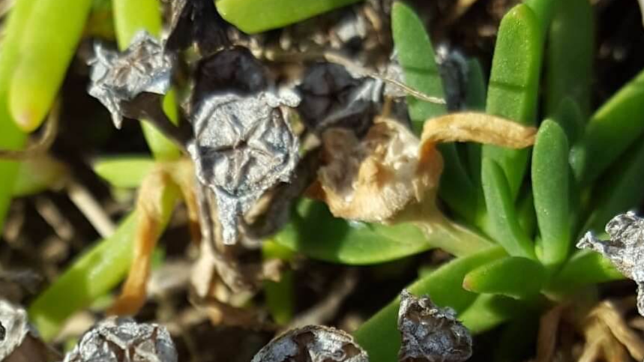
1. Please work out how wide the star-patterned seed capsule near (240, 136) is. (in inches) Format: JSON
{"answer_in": 0.2}
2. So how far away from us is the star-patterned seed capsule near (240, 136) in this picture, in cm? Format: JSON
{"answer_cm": 9.8}
